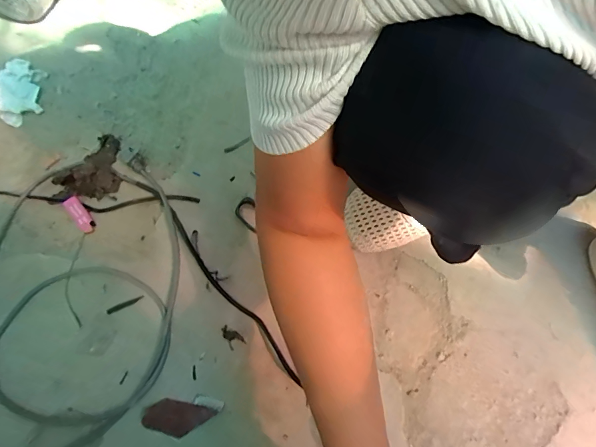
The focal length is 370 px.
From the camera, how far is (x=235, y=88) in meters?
0.654

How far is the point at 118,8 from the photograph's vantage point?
743mm

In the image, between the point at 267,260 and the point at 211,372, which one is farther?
the point at 211,372

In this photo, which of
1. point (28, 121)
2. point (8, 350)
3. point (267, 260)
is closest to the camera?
point (267, 260)

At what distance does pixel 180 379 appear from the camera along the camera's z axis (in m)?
0.455

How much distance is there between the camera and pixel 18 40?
77.5cm

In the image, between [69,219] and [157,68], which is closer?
[69,219]

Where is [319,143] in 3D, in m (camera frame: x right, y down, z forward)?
(0.013, -0.047, 0.219)

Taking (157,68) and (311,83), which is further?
(157,68)

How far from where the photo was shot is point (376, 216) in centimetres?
51.7

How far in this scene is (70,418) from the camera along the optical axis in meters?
0.441

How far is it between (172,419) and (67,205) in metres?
0.340

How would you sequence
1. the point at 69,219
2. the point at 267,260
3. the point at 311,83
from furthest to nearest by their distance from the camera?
the point at 69,219
the point at 267,260
the point at 311,83

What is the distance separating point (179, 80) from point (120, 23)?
0.210m

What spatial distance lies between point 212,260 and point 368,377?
306mm

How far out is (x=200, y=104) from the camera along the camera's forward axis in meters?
0.639

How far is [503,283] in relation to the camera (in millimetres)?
529

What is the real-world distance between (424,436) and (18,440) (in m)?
0.470

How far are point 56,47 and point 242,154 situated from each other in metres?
0.465

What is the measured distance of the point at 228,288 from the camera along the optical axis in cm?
50.9

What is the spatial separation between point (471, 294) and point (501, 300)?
0.141 feet

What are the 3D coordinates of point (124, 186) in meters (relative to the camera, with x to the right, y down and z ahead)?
(-0.270, -0.057, 0.577)

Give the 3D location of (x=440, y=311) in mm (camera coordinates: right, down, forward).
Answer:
(194, 120, 508)
